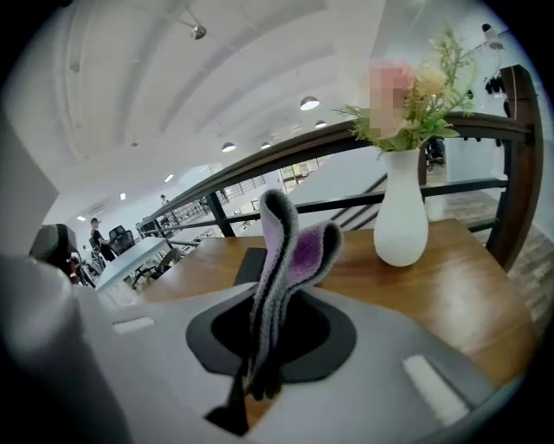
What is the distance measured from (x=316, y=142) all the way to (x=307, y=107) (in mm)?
3867

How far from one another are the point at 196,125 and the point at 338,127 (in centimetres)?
593.2

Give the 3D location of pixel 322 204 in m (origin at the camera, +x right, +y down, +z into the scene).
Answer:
(0.173, -0.062, 0.472)

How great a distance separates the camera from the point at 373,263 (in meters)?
0.240

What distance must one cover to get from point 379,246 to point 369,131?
0.691 feet

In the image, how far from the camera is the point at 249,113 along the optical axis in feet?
13.551

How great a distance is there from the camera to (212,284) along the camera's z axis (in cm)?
35.0

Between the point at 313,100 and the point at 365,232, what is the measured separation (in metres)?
3.860

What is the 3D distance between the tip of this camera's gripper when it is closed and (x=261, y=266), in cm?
11.8

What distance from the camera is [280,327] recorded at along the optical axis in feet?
0.244

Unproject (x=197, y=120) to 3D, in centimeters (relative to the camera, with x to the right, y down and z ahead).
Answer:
(-285.3, -367.5, 368.6)

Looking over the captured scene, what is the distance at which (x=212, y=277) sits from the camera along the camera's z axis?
38.2 centimetres

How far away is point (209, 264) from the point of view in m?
0.452

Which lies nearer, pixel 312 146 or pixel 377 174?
pixel 312 146

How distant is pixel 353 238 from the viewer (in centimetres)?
33.6

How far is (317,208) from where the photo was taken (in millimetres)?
486

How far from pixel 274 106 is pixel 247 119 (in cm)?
123.4

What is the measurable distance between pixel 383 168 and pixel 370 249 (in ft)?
5.636

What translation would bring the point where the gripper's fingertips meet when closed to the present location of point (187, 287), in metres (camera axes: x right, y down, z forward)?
(-0.286, 0.168, 0.254)

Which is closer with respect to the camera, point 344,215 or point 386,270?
point 386,270

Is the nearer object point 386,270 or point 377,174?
point 386,270

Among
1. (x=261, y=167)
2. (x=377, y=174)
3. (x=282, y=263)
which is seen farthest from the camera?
(x=377, y=174)

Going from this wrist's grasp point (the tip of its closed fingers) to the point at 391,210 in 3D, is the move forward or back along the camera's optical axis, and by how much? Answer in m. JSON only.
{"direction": "forward", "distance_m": 0.078}

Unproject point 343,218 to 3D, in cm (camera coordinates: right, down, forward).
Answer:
(86.5, -2.3, 158.3)

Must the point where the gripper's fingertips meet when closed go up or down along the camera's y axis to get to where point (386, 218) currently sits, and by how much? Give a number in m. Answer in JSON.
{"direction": "up", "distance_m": 0.058}

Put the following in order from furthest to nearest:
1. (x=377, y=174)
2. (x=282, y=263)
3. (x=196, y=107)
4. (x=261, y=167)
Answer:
(x=196, y=107), (x=377, y=174), (x=261, y=167), (x=282, y=263)

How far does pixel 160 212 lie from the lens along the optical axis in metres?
1.145
